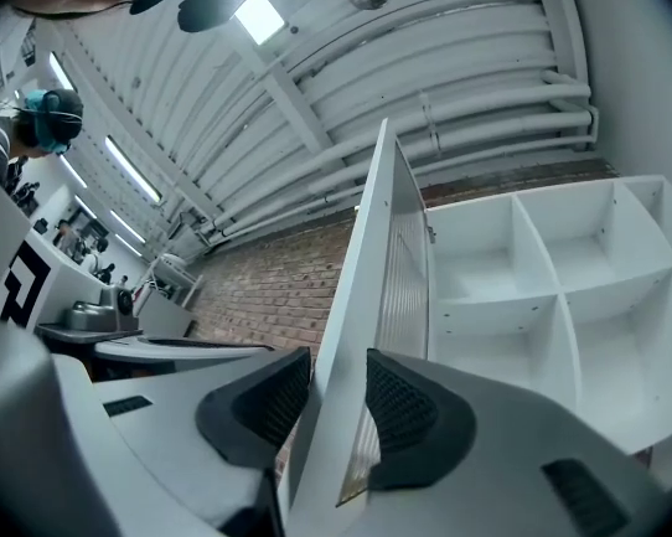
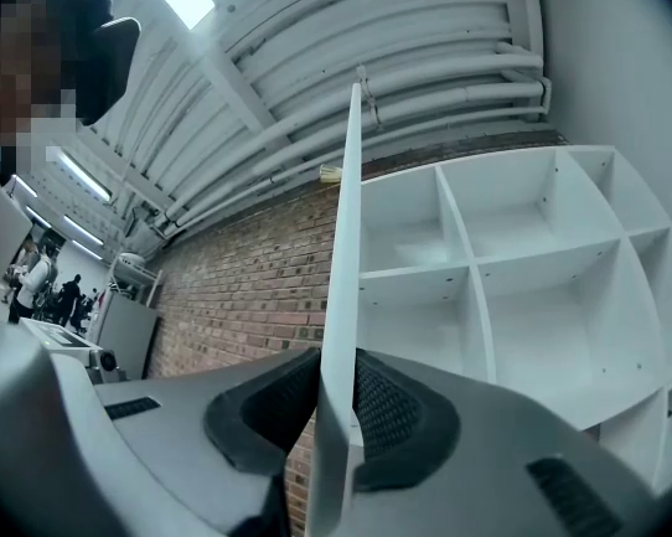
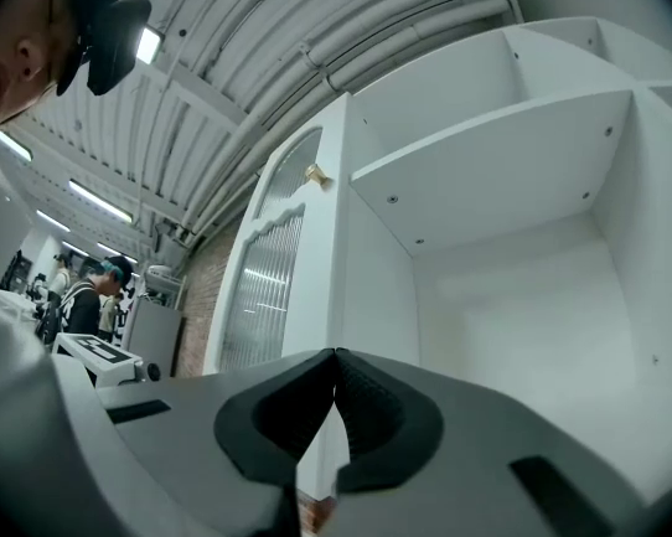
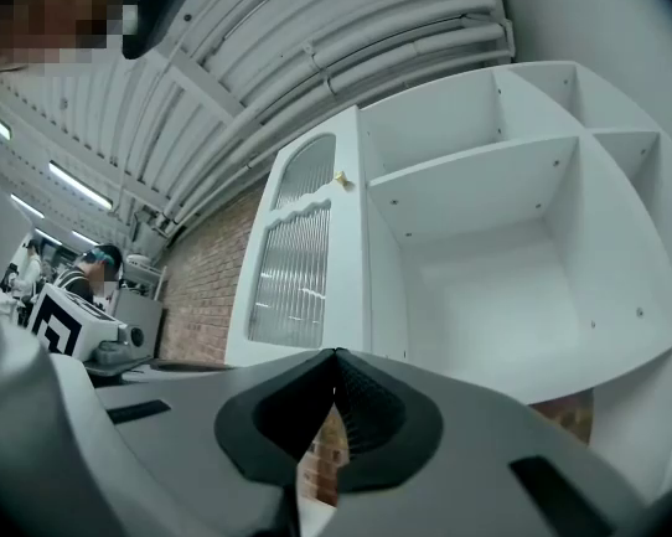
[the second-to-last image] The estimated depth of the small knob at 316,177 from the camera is 23 cm.
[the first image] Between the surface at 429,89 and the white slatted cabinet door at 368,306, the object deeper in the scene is the surface at 429,89.
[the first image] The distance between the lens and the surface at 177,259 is 220 cm.
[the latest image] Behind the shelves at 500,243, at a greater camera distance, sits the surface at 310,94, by 46 cm.
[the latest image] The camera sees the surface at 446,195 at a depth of 31 cm.
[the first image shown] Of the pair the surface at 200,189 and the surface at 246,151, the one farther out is the surface at 200,189.
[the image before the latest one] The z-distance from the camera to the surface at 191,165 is 160 cm.
